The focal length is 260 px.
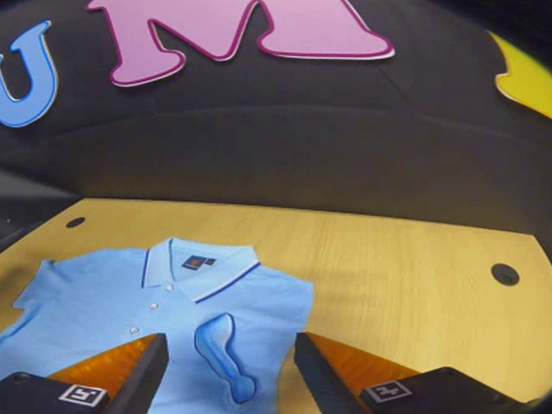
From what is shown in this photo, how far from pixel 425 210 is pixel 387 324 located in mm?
258

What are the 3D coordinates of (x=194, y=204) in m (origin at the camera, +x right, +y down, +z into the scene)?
(-0.167, -0.009, 0.512)

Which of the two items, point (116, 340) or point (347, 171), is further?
point (347, 171)

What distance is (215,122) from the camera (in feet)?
1.179

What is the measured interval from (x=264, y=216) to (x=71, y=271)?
36.4 centimetres

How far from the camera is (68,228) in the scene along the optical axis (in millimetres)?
441

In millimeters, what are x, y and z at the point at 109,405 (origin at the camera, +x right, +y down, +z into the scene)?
(-53, 75, 44)

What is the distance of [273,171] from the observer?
0.421 m

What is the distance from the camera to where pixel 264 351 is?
0.224m

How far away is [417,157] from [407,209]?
122 mm

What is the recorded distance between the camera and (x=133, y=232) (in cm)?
42.2

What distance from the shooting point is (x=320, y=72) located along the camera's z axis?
0.279m

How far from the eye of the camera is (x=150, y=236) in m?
0.411

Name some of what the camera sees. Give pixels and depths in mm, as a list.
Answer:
- light blue shirt (123, 302): 270 mm

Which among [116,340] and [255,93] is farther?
[255,93]

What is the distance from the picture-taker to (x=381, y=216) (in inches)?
18.26

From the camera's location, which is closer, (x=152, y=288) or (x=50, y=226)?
(x=152, y=288)

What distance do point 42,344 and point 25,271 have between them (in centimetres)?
23.9
